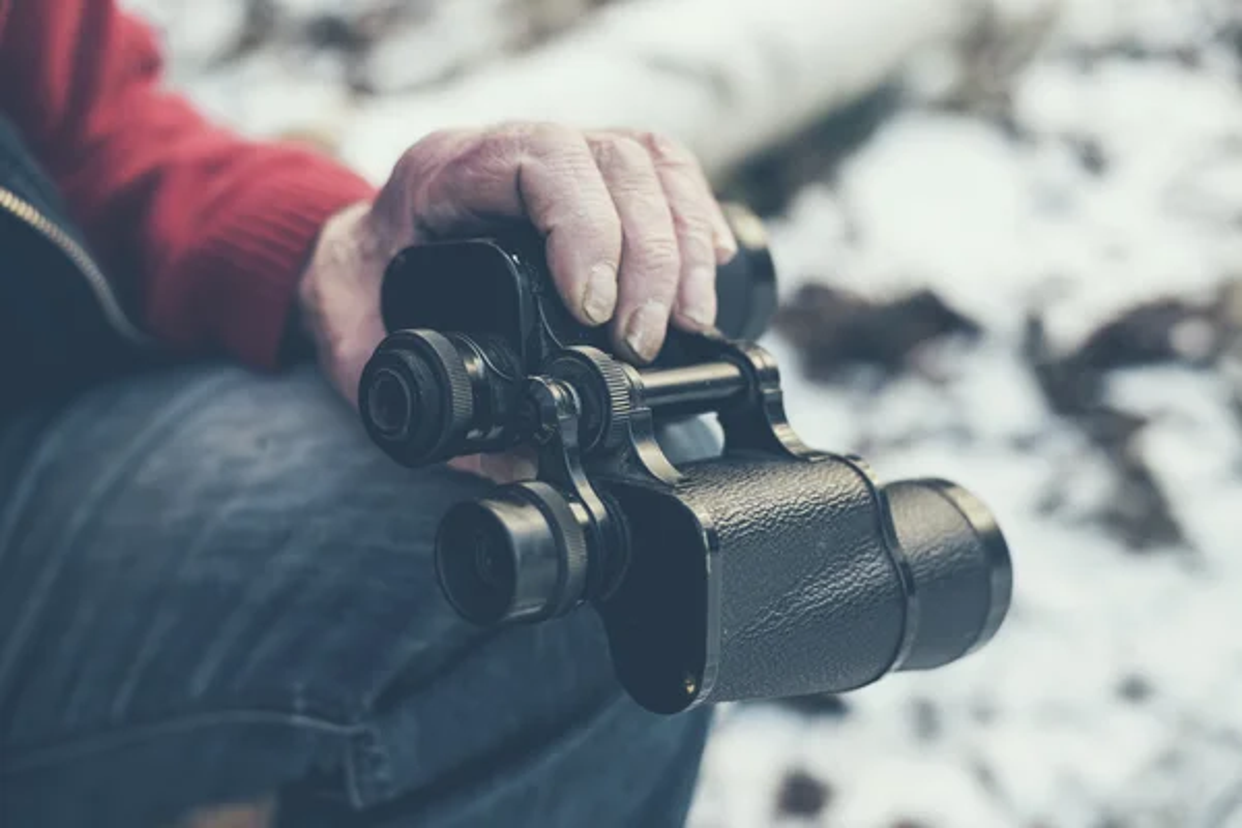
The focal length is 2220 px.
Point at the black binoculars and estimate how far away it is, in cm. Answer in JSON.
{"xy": [657, 522], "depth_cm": 58.9}
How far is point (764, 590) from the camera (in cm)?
59.2
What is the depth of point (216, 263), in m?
0.776
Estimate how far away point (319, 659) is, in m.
0.664
